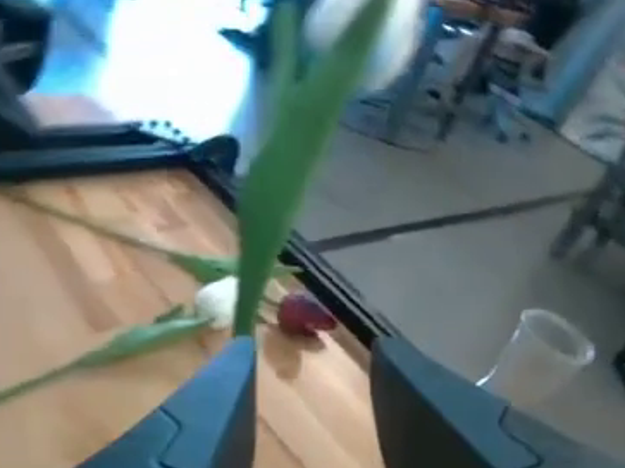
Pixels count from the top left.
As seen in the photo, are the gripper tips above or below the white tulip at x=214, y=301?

below

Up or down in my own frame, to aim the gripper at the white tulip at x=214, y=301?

down

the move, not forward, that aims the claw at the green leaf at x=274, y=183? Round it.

left: 0.01m; up: 0.02m

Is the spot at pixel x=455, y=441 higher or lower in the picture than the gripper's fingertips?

lower

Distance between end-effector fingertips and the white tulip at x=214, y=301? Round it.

approx. 0.33m

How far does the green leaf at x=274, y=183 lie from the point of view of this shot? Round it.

approx. 0.16m

